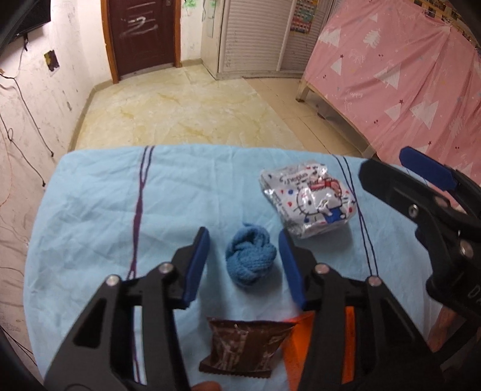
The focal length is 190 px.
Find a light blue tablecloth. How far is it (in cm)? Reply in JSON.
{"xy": [90, 210], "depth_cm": 11.9}
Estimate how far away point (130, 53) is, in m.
1.421
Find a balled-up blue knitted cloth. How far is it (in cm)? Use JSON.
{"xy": [251, 260], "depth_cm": 10.1}
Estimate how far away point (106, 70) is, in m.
1.416
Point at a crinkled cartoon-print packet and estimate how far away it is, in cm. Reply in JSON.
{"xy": [310, 201], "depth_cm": 12.6}
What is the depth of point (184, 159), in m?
0.164
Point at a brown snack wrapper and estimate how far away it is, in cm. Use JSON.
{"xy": [243, 349], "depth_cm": 7.1}
